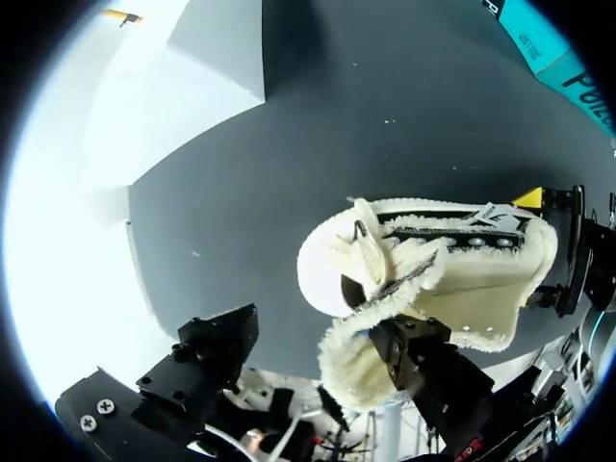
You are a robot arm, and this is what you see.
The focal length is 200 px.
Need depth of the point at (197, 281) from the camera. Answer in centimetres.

Approx. 26.6 centimetres.

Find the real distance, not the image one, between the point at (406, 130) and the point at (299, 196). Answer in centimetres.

Approx. 12.4 centimetres.

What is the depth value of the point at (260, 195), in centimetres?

Approx. 20.9 centimetres.

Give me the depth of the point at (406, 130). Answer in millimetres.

Approx. 158 millimetres.

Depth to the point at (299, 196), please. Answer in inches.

Approx. 7.8 inches.

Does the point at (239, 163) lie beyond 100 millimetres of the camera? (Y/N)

Y.

